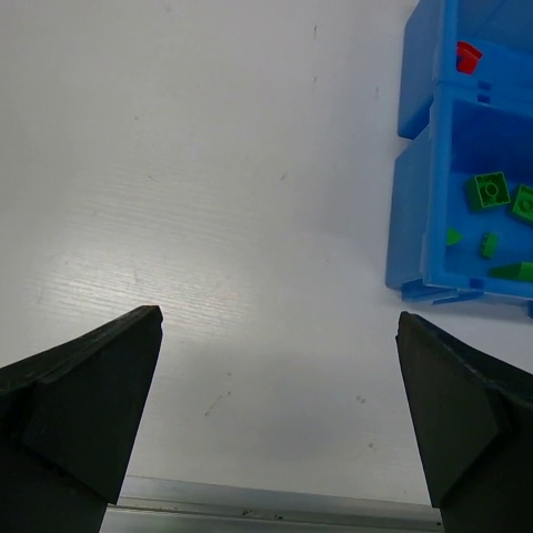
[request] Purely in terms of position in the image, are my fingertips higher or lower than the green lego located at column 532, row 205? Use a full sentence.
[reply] The fingertips are lower in the image.
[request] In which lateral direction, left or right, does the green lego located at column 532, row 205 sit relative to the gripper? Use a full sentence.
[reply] To reach the green lego located at column 532, row 205, the hand has to go right.
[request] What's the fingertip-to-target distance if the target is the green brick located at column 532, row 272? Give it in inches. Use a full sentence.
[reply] The straight-line distance between the gripper tips and the green brick located at column 532, row 272 is 12.4 inches.
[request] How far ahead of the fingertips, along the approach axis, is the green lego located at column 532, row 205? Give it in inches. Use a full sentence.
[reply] Along where the gripper points, the separation between its tips and the green lego located at column 532, row 205 is 9.6 inches.
